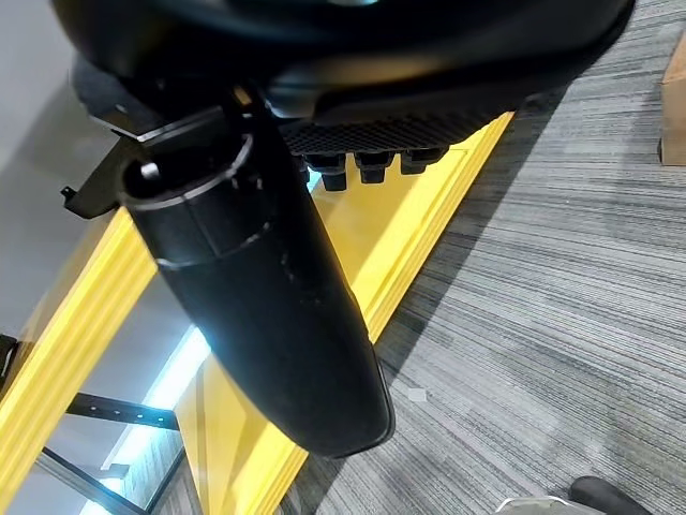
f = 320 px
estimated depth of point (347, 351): 0.074 metres
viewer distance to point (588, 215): 0.609 metres
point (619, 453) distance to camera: 0.451 metres
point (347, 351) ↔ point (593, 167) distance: 0.783 metres
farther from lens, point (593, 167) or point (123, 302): point (593, 167)
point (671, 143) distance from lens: 0.498 metres
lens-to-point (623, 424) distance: 0.461 metres
